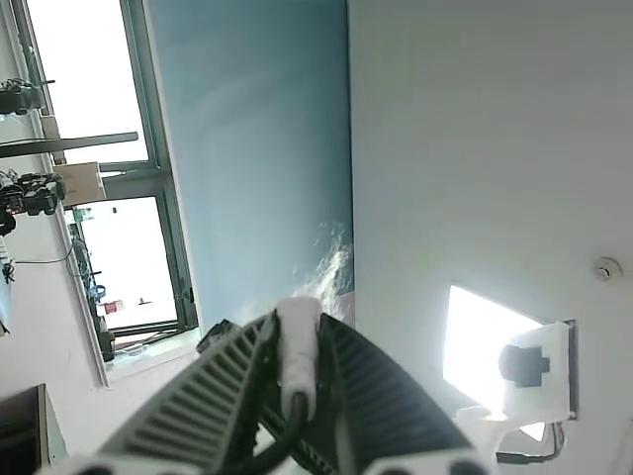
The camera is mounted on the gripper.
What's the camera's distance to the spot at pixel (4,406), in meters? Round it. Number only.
1.9

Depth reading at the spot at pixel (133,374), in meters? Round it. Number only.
2.1

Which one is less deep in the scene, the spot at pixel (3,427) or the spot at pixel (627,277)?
spot at pixel (627,277)

